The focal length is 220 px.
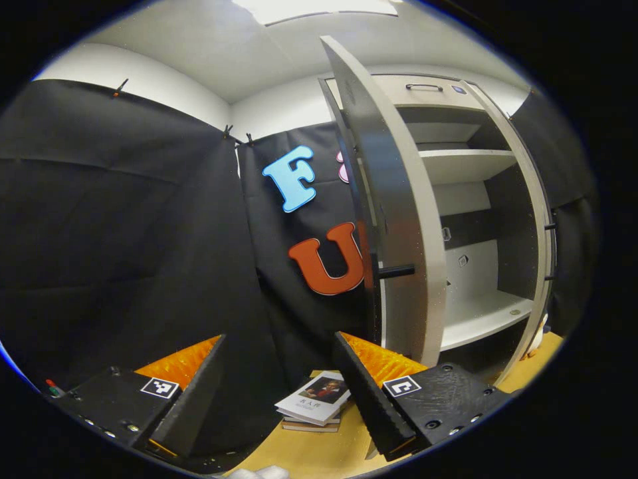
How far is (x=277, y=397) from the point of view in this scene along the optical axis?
2.984ft

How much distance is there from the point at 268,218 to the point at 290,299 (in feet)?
1.506

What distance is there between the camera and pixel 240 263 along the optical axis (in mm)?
895

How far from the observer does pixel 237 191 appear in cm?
94.4

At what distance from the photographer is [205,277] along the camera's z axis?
685 mm

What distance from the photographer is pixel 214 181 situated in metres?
0.798

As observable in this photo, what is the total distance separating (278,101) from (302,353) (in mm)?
1983

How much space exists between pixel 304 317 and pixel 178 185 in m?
0.868

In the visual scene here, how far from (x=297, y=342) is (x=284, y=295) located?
30.8 cm

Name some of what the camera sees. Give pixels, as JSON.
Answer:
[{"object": "cabinet shelves", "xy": [480, 319]}, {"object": "table", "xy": [321, 452]}]

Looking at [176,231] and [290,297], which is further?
[290,297]

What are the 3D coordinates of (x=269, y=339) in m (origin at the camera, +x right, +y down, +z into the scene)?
(-0.239, 0.588, 0.979)

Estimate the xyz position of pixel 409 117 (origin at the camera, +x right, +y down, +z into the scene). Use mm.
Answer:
(237, -335, 409)

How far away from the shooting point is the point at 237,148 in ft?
3.285

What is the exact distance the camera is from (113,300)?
1.115 feet

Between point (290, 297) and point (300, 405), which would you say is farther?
point (290, 297)

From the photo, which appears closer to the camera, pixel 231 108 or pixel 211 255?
pixel 211 255

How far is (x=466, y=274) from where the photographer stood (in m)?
0.563
